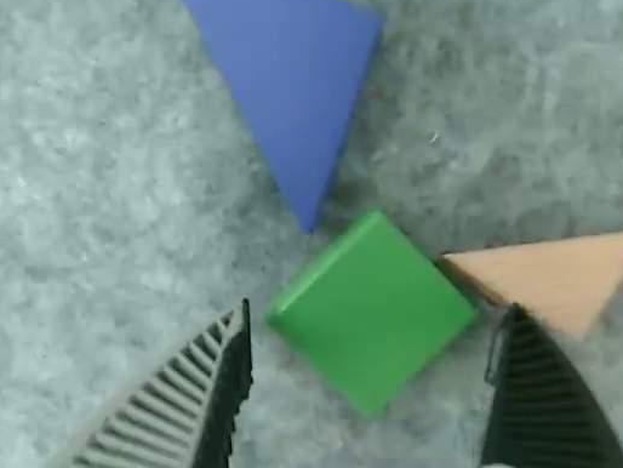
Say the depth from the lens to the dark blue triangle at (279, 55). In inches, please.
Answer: 4.4 in
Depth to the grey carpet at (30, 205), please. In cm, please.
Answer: 12.5 cm
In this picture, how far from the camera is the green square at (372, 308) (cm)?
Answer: 12.1 cm
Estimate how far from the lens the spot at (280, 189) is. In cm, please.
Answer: 12.6 cm
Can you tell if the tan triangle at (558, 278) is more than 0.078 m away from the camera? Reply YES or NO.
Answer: YES
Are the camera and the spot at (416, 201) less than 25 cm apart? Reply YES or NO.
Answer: YES
